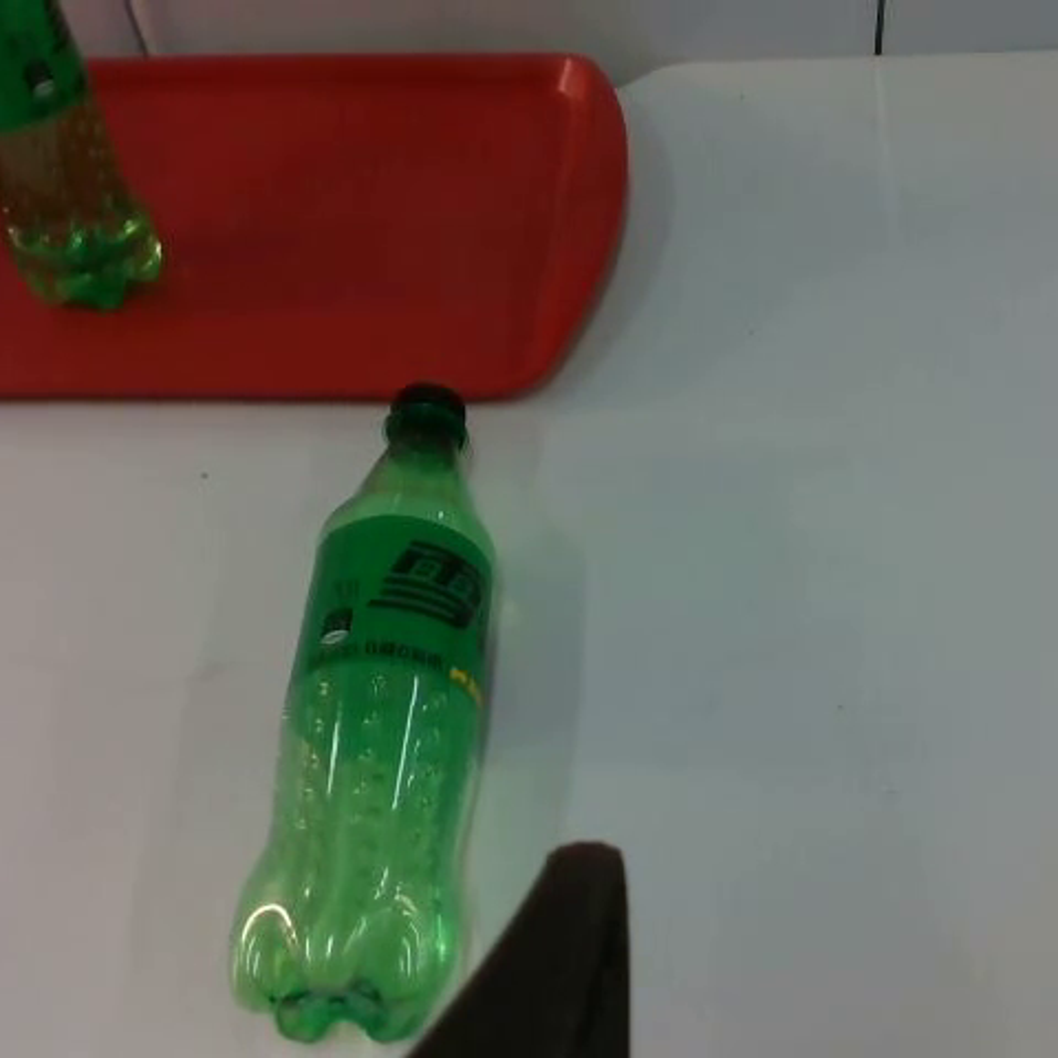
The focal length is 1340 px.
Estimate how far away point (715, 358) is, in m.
0.59
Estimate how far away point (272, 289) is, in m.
0.62
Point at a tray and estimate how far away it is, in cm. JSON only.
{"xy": [382, 221], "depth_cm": 65.0}
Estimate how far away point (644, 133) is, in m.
0.70
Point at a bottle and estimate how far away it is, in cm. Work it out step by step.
Position in the image: (347, 931)
Endpoints: (288, 695), (481, 738)
Size in pixels = sqrt((481 - 288)^2 + (738 - 695)^2) = 198 px
Real size ≈ 6.1 cm
Depth = focal length * real size / size in pixels = 1340 * 6.1 / 198 = 41.3 cm
